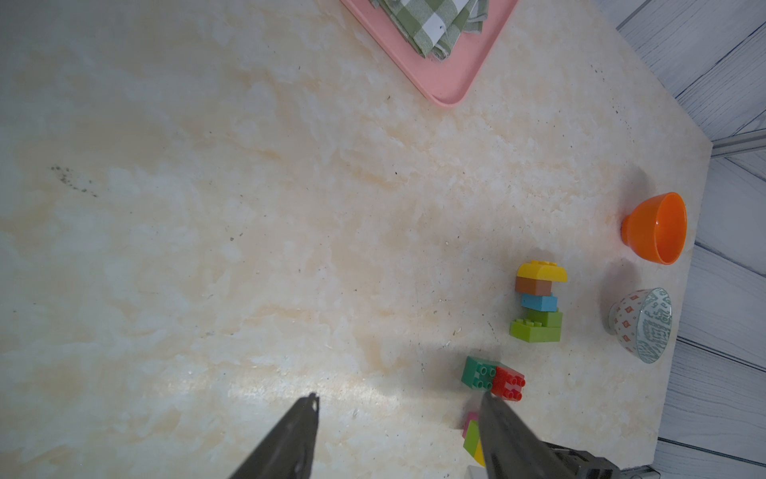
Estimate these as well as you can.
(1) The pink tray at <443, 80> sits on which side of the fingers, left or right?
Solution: right
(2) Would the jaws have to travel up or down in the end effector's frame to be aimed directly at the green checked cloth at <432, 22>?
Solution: up
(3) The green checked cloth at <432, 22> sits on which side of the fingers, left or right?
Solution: right
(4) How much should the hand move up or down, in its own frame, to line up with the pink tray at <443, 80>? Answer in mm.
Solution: 114 up
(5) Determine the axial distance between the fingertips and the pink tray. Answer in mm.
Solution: 279
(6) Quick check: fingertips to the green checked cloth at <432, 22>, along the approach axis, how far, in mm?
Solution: 276
